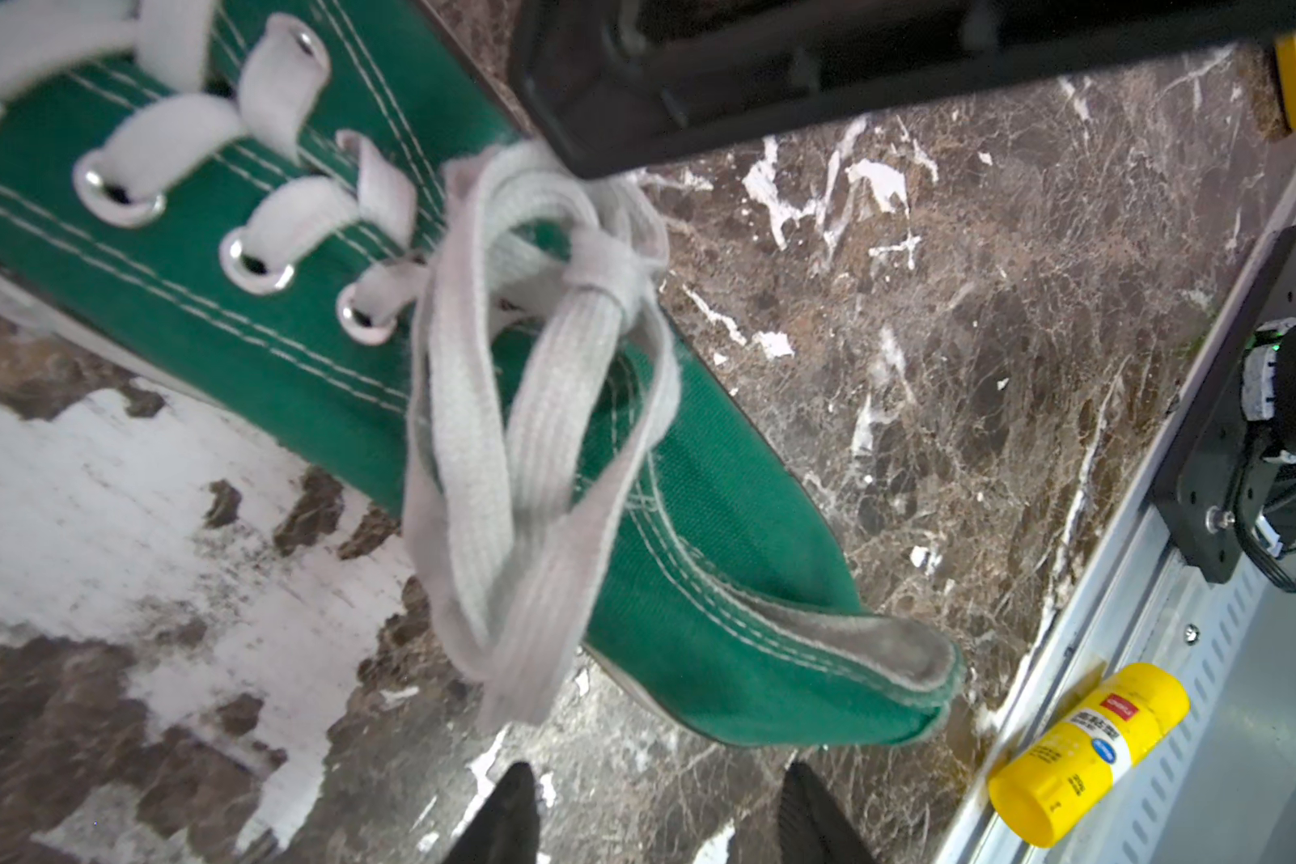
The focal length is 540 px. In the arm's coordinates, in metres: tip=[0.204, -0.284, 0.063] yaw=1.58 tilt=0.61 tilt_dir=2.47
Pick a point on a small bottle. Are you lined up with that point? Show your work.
Small bottle: at (1045, 789)
Going straight down, the gripper lands at: (564, 685)
Error right in the picture ≈ 0.176 m
Error up in the picture ≈ -0.058 m
Picture right, in the arm's axes = (cos(yaw), sin(yaw)) = (cos(1.58), sin(1.58)) = (-0.009, 1.000)
Picture up, in the arm's axes = (-sin(yaw), cos(yaw)) = (-1.000, -0.009)
Move = error right * picture right + error up * picture up = 0.176 * (-0.009, 1.000) + (-0.058) * (-1.000, -0.009) = (0.056, 0.177) m
Target = tip + move = (0.204, -0.284) + (0.056, 0.177) = (0.260, -0.107) m
Distance to move = sqrt(0.056^2 + 0.177^2) = 0.186 m
Lined up (within 0.02 m)? 0.186 >= 0.02, so no
